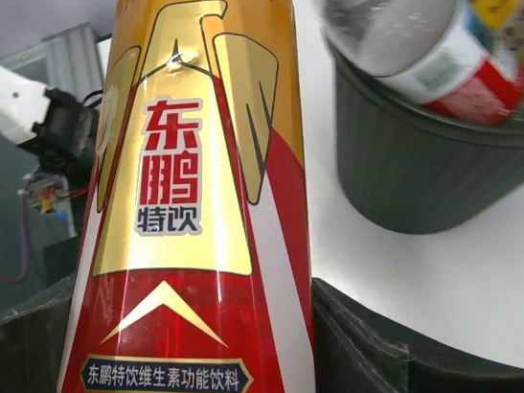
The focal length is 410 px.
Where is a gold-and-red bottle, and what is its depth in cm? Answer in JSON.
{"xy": [185, 381], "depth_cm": 8.4}
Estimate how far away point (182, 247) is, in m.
0.091
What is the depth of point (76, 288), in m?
0.103
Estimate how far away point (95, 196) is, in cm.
10.7
